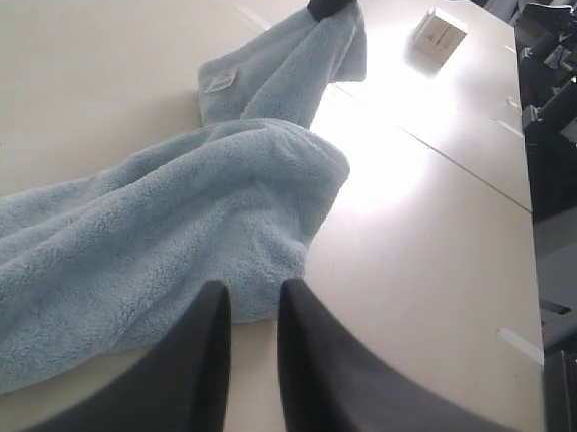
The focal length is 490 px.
What is the distance between the camera and the towel at pixel x=136, y=241? Answer in m.
0.310
I'd like the distance from the camera to the small white box at pixel x=439, y=31. Answer in m.
1.041
How wide should I open the fingers to get around the small white box at pixel x=439, y=31? Answer in m.
0.090
Measure how far the small white box at pixel x=439, y=31 and the towel at pixel x=136, y=241 are from each other. Answer in m.
0.947
